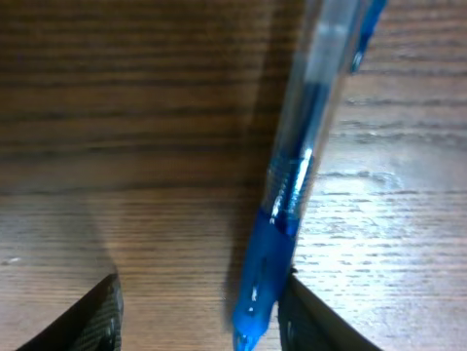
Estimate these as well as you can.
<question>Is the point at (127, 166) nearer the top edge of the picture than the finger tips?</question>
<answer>Yes.</answer>
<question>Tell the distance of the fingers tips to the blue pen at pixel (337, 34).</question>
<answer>Approx. 76 millimeters.</answer>
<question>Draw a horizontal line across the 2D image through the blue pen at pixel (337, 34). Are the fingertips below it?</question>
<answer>Yes.</answer>
